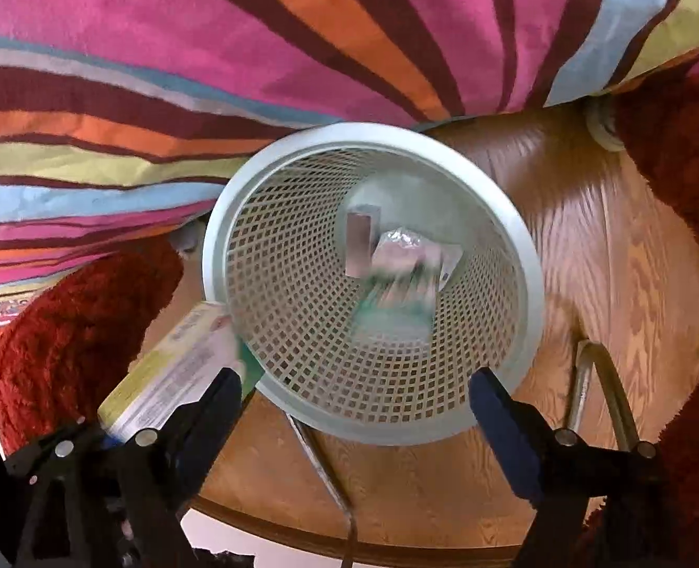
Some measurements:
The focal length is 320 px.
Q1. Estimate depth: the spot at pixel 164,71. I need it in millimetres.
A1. 70

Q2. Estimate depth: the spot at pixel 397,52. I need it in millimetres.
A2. 96

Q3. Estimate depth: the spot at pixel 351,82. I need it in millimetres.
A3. 116

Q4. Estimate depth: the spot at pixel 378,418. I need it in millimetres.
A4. 268

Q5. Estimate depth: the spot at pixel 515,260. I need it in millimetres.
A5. 166

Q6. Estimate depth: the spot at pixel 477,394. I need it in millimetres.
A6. 102

